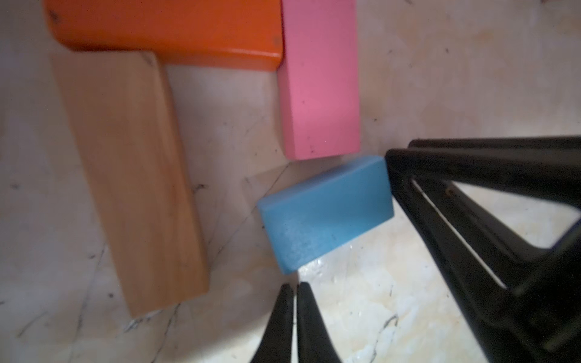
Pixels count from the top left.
distance from camera to the point at <199, 44>? [centimetres] Digits only. 6.1
Check the photo: how much farther is the point at <405, 250> than the point at <135, 298>? [centimetres] Digits only. 5.5
Which is the more faraway one, the point at <501, 89> or the blue block at <327, 210>? point at <501, 89>
What's the camera depth reading for the point at <106, 64>? [centimetres] Digits only. 5.6
How much farther into the scene does the point at <259, 234> lie than the point at <125, 200>? [centimetres] Digits only. 2.8
